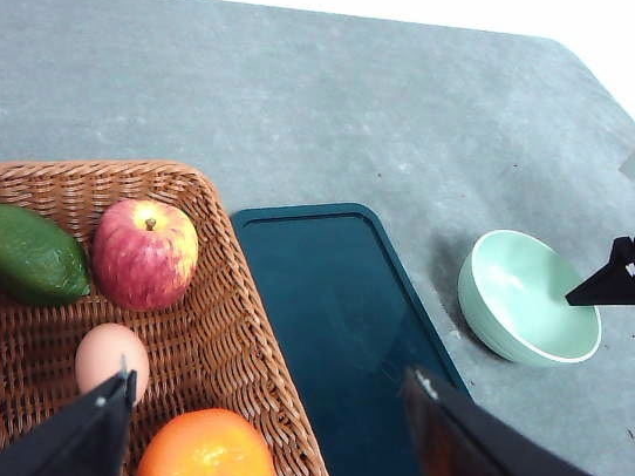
If one sentence says the green fruit seen at <24, 256> is not left of centre and another says the green fruit seen at <24, 256> is not right of centre, which sentence is wrong, the first or the second?
the first
If I crop a thin strip at a time from the left side, which of the green fruit seen at <24, 256> or the red-yellow apple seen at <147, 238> stays in the picture longer?
the red-yellow apple
Relative to the red-yellow apple, is the camera's pointing error a rightward one?
yes
